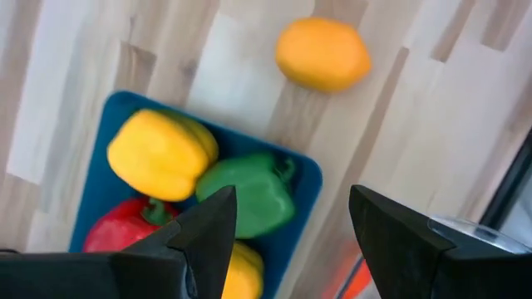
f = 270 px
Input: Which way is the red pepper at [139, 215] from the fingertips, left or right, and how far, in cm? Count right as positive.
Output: -13
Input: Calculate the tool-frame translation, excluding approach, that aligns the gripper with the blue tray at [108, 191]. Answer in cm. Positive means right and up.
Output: [-16, -7]
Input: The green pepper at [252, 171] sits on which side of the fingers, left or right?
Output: left
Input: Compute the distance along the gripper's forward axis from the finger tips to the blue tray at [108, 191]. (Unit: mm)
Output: 131
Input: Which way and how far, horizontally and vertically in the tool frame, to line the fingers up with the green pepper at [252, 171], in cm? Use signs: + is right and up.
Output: [-2, -3]
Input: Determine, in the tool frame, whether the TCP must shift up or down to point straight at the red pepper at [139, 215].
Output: down
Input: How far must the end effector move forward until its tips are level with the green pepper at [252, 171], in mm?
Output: 103
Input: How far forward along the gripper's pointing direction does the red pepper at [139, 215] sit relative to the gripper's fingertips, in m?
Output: 0.12
